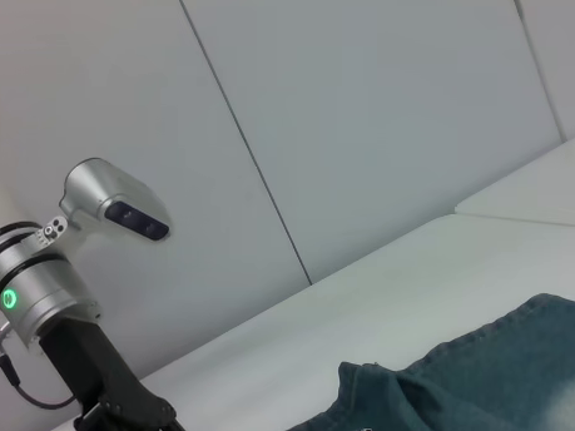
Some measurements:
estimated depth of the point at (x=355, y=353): 669 millimeters
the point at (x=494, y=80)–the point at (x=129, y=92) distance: 450 millimeters
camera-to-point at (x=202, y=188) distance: 871 millimeters
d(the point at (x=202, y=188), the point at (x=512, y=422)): 492 millimeters
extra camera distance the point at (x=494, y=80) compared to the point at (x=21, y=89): 155 millimeters
